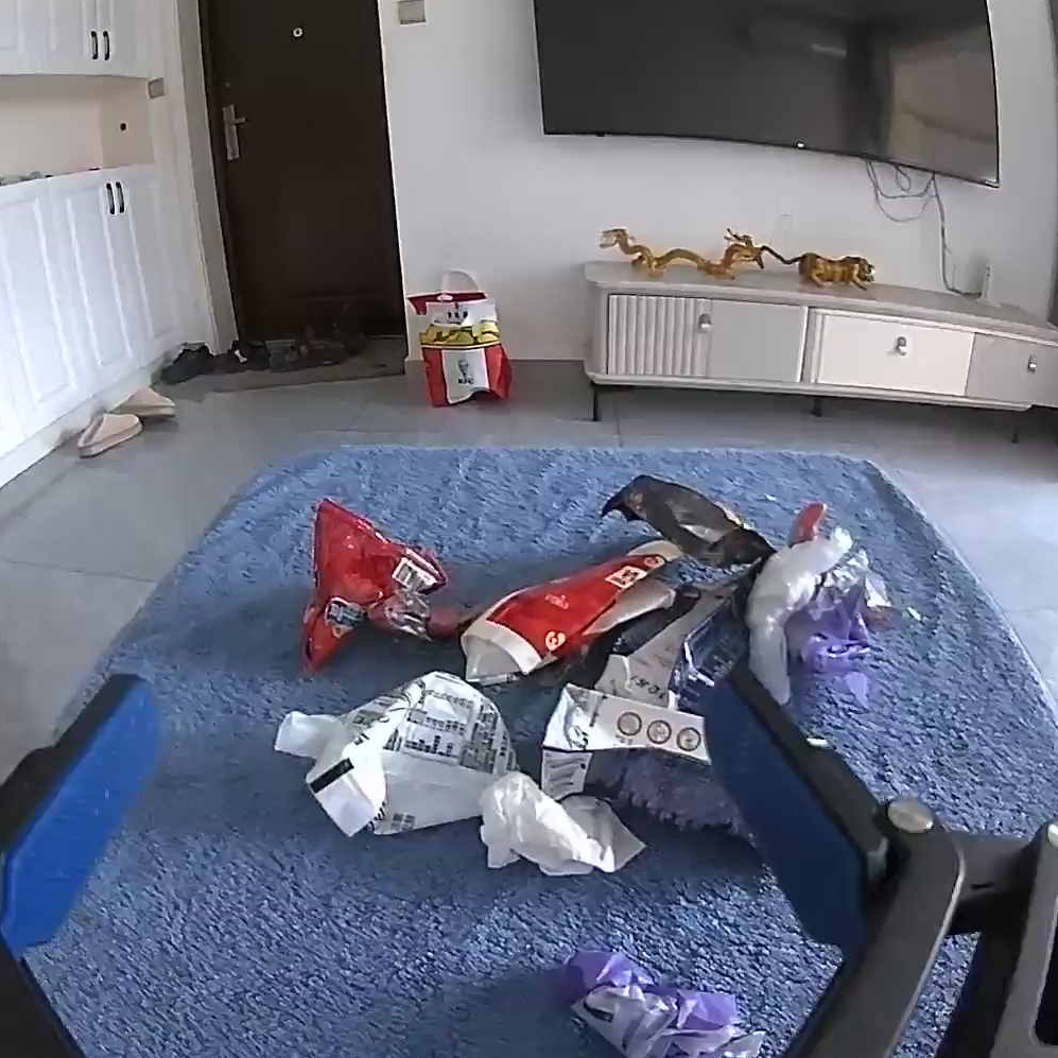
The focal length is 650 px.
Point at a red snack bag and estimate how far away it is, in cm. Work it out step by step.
Pixel: (534, 626)
Opposite edges: (556, 579), (585, 640)
Apparent span = √((585 − 556)² + (640 − 579)²) = 68 px
Physical span ≈ 3.8 cm
Depth = focal length × physical span / apparent span = 650 × 3.8 / 68 = 36.3 cm
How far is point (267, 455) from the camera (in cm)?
186.3
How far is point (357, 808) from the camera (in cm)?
22.4
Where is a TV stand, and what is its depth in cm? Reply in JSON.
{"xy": [763, 329], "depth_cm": 160.8}
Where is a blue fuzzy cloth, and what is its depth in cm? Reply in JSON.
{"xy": [262, 976], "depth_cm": 20.3}
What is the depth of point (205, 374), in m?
2.62
